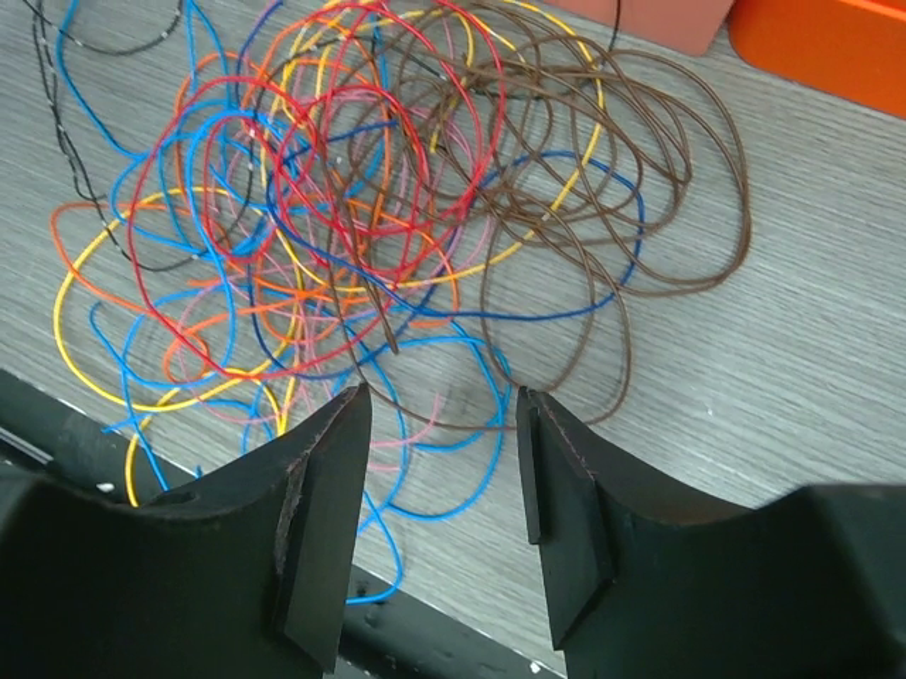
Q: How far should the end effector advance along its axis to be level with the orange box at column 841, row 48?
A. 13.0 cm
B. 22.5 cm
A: A
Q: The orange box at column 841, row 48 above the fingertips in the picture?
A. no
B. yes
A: B
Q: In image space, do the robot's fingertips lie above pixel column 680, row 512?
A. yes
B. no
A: A
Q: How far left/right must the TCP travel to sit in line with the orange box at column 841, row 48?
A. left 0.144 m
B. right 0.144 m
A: B
